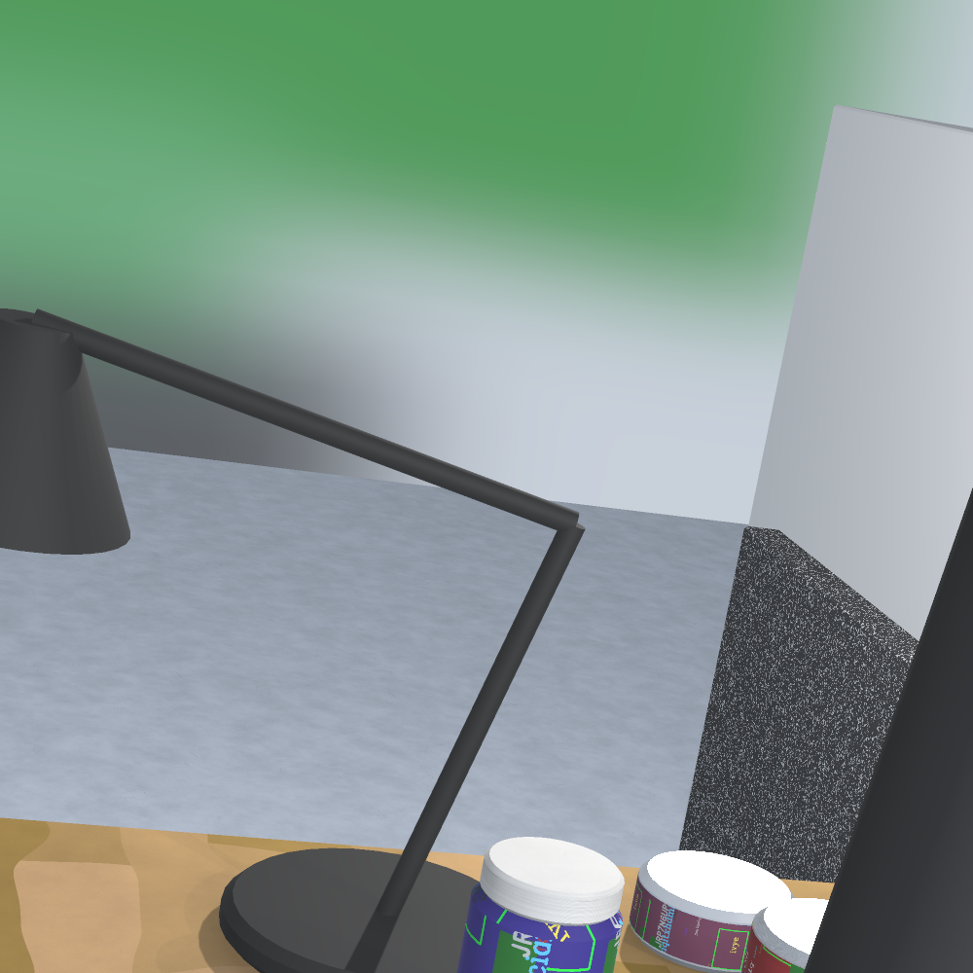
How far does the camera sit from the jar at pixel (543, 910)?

0.881 m

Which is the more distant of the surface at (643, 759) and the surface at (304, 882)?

the surface at (643, 759)

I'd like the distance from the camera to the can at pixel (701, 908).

1.076 m

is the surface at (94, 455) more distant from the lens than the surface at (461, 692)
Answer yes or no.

no

